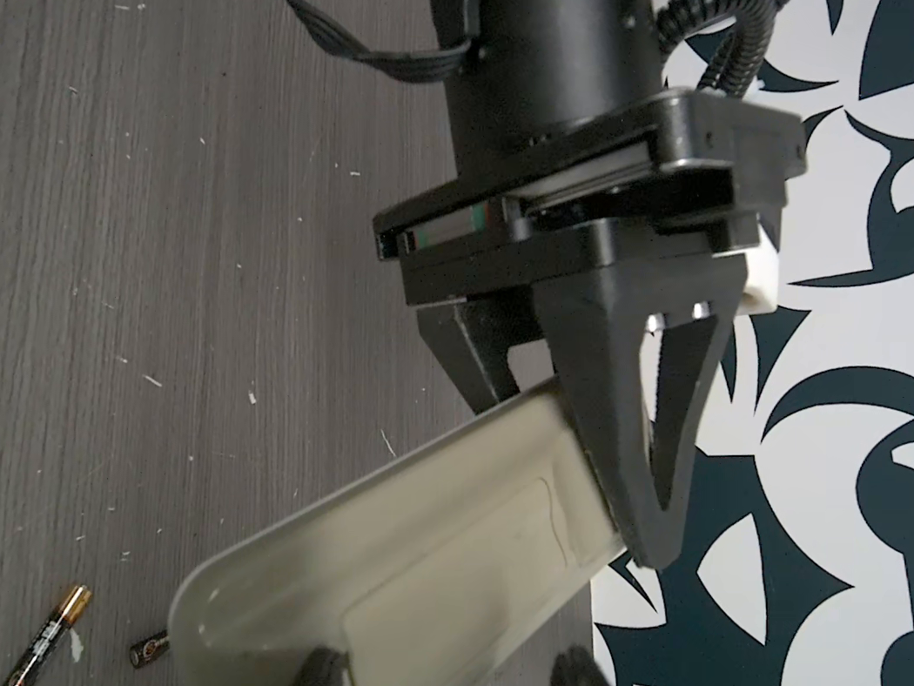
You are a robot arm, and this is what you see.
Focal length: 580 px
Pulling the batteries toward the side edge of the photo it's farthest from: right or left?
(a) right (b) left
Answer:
(a) right
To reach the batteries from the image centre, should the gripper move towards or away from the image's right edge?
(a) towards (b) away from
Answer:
(b) away from
